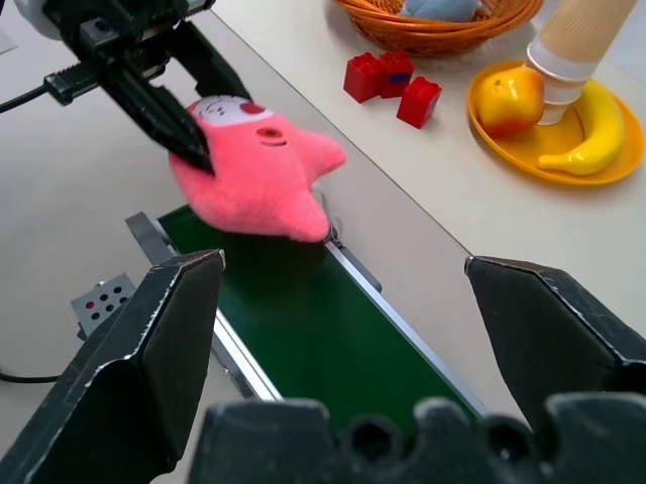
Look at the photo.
the toy at x=422, y=93 - width ... 3.6 cm
the toy at x=422, y=93 depth value ... 41.2 cm
sensor-to-yellow plate at x=521, y=150 distance ... 42.2 cm
